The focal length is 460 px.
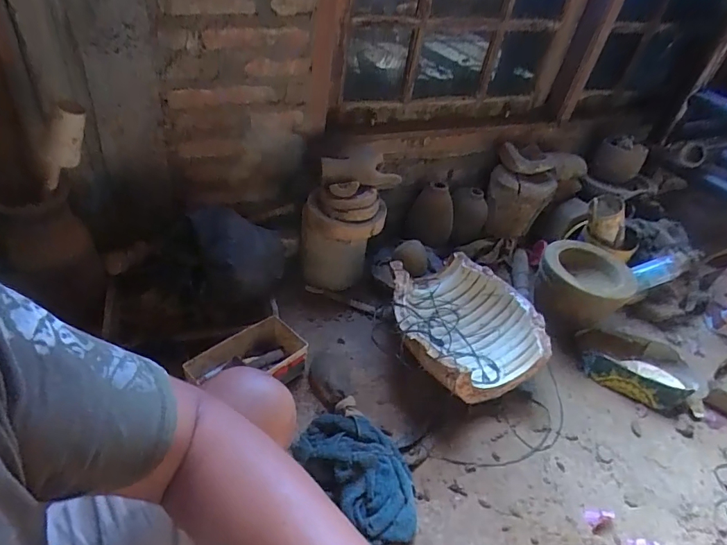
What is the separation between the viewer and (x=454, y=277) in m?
1.151

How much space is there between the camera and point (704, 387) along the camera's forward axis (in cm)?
113.0

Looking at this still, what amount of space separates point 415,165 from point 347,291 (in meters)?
0.411

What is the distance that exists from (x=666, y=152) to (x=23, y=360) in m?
1.698

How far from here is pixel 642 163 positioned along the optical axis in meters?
1.425

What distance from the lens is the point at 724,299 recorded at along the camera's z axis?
1.295 m

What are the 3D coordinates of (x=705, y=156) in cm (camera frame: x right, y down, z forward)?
(99.4, -34.1, 143.9)

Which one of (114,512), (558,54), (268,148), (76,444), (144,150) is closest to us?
(76,444)

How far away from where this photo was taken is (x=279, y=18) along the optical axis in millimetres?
889

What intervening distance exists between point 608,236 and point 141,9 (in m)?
1.222

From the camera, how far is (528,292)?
1.335 meters

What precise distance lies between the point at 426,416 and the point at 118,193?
0.820 meters

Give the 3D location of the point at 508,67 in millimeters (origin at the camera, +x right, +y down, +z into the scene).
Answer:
(517, -739, 1705)

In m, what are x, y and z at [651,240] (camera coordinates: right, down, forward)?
(0.780, -0.088, 1.326)

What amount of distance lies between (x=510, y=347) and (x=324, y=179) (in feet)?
1.864

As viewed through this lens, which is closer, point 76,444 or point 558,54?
point 76,444

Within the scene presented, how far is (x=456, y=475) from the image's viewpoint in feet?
2.945

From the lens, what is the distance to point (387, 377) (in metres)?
1.022

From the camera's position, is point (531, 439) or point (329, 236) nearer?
point (531, 439)

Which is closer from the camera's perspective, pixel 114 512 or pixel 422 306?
pixel 114 512

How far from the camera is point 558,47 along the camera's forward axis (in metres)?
1.321

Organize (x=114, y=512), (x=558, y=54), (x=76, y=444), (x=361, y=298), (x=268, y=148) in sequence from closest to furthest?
(x=76, y=444), (x=114, y=512), (x=268, y=148), (x=361, y=298), (x=558, y=54)

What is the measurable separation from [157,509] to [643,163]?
152.5 cm
